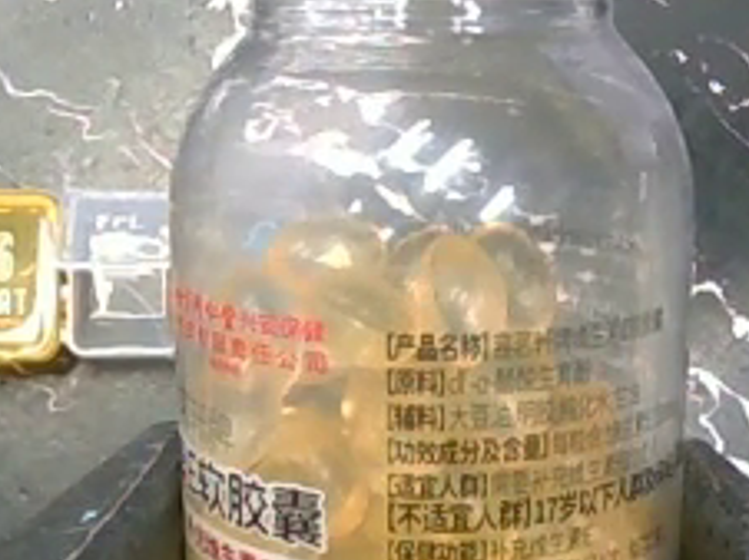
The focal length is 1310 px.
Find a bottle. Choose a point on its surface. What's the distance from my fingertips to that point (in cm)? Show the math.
Where the fingertips would meet: pixel (433, 449), depth ≈ 14.9 cm
Bottle: pixel (432, 200), depth ≈ 10.6 cm
Ahead = object depth − fingertip depth = 10.6 − 14.9 = -4.3 cm
Right of the fingertips ≈ 0.0 cm
Down from the fingertips ≈ -2.6 cm
Total distance = √(ahead² + right² + down²) = √((-4.3)² + 0.0² + (-2.6)²) = 5.0 cm
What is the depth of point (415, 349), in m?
0.11
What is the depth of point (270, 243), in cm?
10.9
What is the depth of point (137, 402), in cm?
33.1
